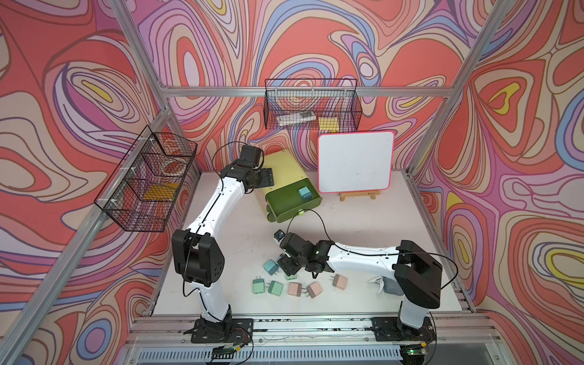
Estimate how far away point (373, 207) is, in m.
1.076
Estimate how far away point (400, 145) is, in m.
1.149
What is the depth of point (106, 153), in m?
0.662
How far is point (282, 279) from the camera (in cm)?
85.9
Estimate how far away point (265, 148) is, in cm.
115.4
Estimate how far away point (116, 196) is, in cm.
65.6
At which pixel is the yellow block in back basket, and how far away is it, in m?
(334, 126), 0.844 m
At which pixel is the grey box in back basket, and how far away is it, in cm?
(297, 118), 90.8 cm
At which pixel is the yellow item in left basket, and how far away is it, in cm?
(163, 192), 72.9 cm
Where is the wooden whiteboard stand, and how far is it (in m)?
(373, 193), 1.062 m
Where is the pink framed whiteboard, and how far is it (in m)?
(348, 161), 1.023 m
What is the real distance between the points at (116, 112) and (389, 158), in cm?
104.8
